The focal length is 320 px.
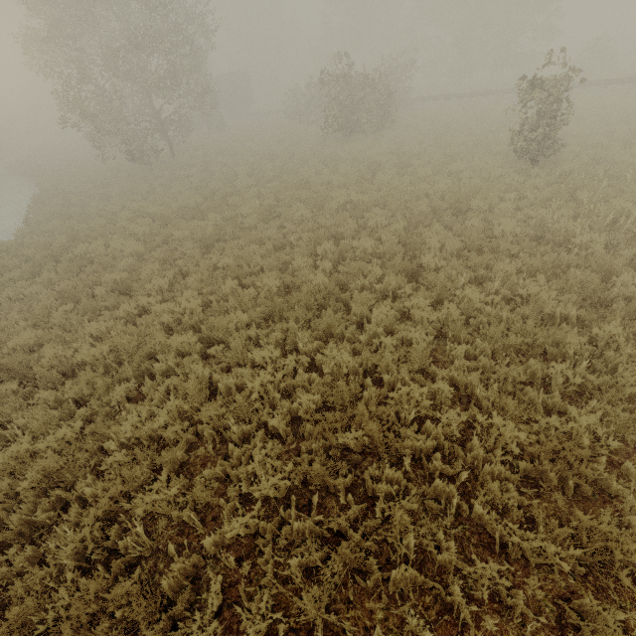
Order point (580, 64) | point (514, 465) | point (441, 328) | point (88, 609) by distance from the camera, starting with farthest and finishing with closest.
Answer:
point (580, 64), point (441, 328), point (514, 465), point (88, 609)

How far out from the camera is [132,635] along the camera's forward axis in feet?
11.1

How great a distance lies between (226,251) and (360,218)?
459 centimetres

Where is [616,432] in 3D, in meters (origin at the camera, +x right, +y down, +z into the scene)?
(3.84, 1.48, 4.09)

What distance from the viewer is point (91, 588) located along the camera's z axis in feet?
10.6

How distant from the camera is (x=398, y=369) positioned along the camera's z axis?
554 cm

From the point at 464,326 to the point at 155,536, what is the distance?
6.02 metres

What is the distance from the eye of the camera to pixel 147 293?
29.0 ft

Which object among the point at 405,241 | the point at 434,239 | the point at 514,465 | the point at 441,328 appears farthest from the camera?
the point at 405,241

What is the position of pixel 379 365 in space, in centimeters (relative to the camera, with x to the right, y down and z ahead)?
(110, 85, 573)

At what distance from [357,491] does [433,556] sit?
108 centimetres

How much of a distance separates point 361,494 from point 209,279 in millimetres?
6381

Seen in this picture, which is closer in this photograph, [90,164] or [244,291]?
[244,291]

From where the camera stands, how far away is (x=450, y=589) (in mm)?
3250

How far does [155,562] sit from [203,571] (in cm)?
65

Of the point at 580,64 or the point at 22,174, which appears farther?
the point at 22,174

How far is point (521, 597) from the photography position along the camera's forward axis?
9.91 ft

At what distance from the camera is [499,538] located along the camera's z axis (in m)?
3.54

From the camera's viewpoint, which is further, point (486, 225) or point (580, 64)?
point (580, 64)

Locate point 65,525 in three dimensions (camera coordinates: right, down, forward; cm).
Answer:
(-324, 265, 407)
